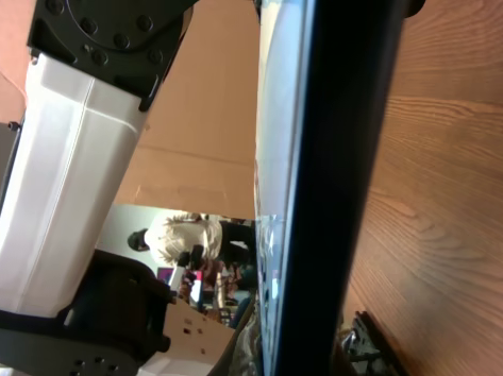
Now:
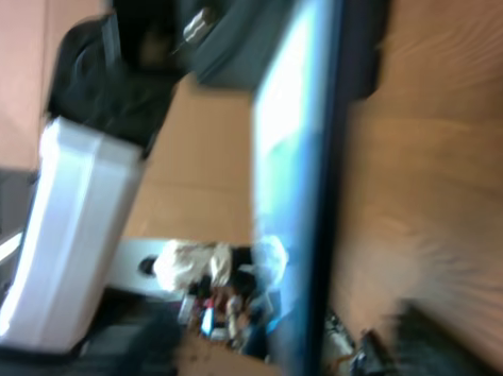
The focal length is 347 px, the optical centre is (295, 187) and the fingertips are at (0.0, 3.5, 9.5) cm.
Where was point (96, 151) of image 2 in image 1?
[87, 97]
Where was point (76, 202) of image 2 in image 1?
[64, 153]
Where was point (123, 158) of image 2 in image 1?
[119, 108]
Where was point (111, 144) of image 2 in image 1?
[104, 91]
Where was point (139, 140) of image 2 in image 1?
[139, 90]
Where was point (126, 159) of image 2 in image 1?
[122, 110]
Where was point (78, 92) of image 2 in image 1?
[68, 23]
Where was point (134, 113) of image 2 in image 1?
[135, 52]
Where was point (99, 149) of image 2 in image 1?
[91, 95]
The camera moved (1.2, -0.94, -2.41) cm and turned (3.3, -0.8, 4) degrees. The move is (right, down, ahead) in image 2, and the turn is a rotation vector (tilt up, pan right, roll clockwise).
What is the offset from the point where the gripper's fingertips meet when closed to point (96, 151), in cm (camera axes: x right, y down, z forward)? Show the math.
Match in image 1: (87, 97)
Lens distortion: small
Corrected for the turn = (87, 97) rotated by (-3.3, 0.8, -4) degrees = (91, 133)
Shift in y = 133 - 151 = -18 px
Pixels from centre = 133 - 187 = -54 px
Depth = (focal length × move down - pixels from centre × move ahead) / shift = (347 × (-0.94) - (-54) × (-2.41)) / (-18) = (-326.18 - 130.14) / (-18) = -456.32 / (-18) = 25.4 cm
Right of the camera ≈ -14.8 cm
Down from the camera ≈ -2.7 cm
From the fingertips = (right, down, depth) - fingertips = (-14.8, -2.7, 25.4) - (0.0, 3.5, 9.5) = (-14.8, -6.2, 15.9) cm
Between the fingers? no
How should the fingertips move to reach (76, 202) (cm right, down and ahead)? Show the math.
Match in image 1: (64, 153)
Lens distortion: small
Corrected for the turn = (64, 153) rotated by (-3.3, 0.8, -4) degrees = (70, 189)
Shift in y = 189 - 202 = -13 px
Pixels from centre = 189 - 187 = 2 px
Depth = (focal length × move down - pixels from centre × move ahead) / shift = (347 × (-0.94) - 2 × (-2.41)) / (-13) = (-326.18 - (-4.82)) / (-13) = -321.36 / (-13) = 24.7 cm
Right of the camera ≈ -15.8 cm
Down from the camera ≈ 1.0 cm
From the fingertips = (right, down, depth) - fingertips = (-15.8, 1.0, 24.7) - (0.0, 3.5, 9.5) = (-15.8, -2.5, 15.2) cm
Between the fingers? no
